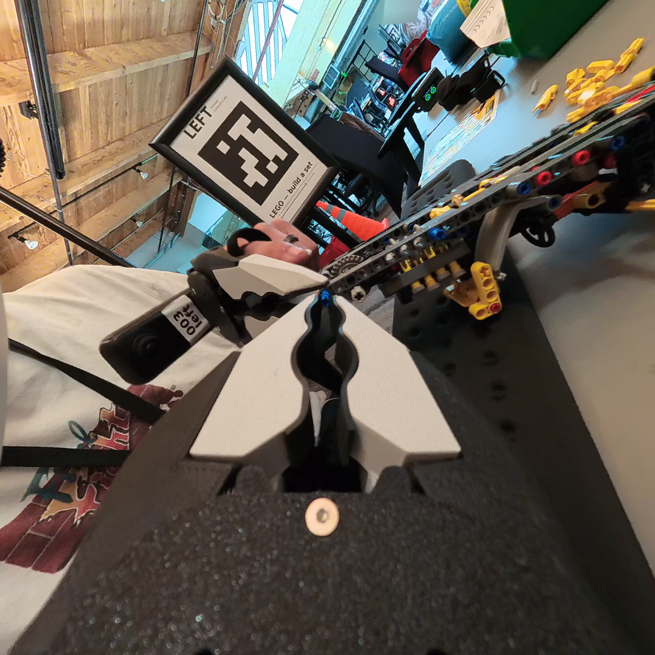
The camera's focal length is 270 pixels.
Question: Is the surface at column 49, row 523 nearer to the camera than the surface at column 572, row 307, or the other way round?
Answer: It's the surface at column 572, row 307.

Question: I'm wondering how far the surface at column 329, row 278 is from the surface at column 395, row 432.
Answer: My estimate is 11.5 cm.

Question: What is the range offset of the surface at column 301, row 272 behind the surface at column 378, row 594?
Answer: The surface at column 301, row 272 sits 11.6 cm further back.

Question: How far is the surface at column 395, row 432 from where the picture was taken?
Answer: Depth: 6.9 cm.

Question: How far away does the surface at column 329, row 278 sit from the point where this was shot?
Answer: 16.8 cm or so.

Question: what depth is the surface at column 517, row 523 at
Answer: Approximately 5.2 cm.

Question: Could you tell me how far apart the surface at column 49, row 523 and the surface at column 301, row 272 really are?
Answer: Somewhere around 25.8 cm.

